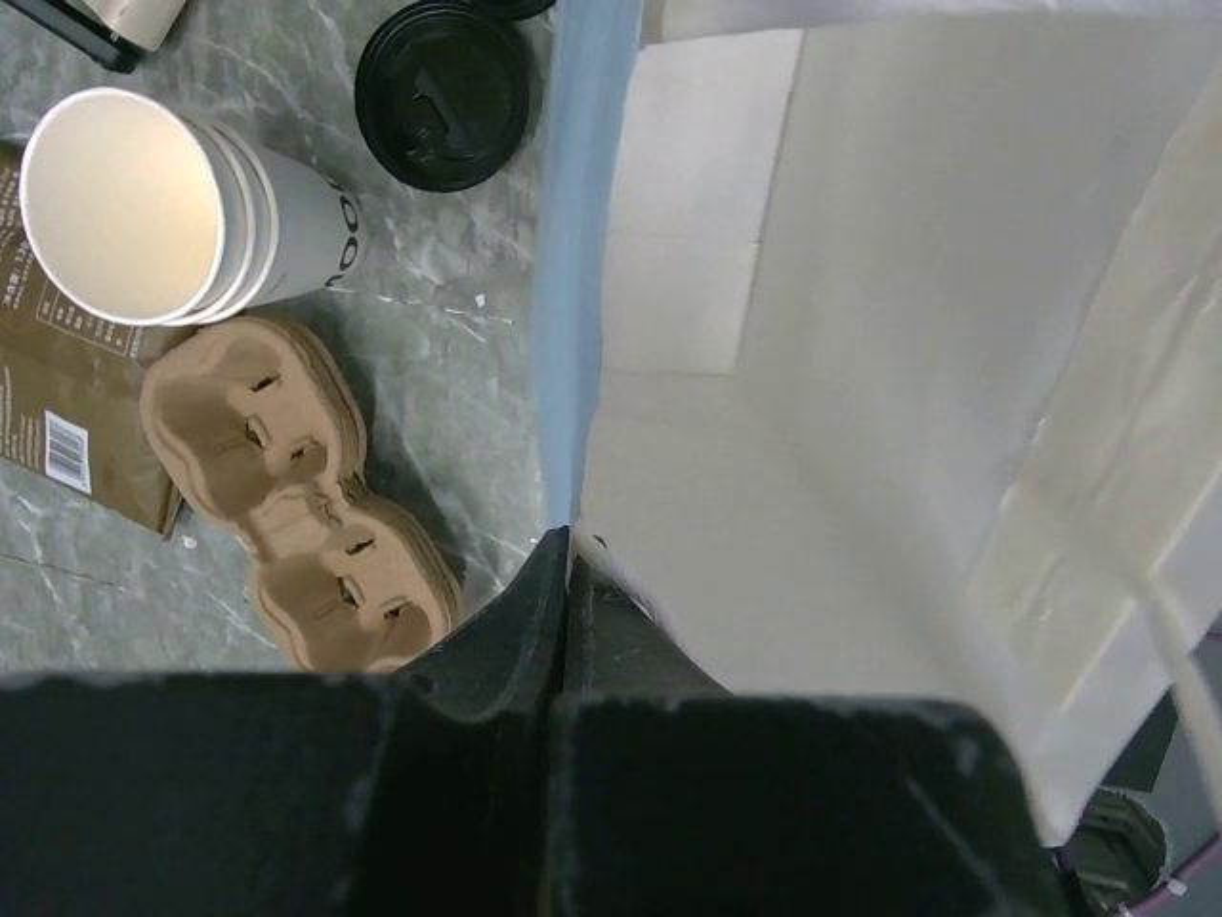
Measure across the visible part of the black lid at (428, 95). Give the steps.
Physical span ≈ 9.2 cm
Opposite edges: (356, 95), (531, 95)
Apparent span = 531 - 356 = 175 px
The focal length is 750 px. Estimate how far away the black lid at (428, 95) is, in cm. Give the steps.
Distance = focal length * physical span / apparent span = 750 * 9.2 / 175 = 39.4 cm
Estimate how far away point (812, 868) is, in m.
0.030
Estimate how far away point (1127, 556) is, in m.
0.161
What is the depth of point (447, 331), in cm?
42.5
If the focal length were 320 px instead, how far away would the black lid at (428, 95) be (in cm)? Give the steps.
Distance = focal length * physical span / apparent span = 320 * 9.2 / 175 = 16.8 cm
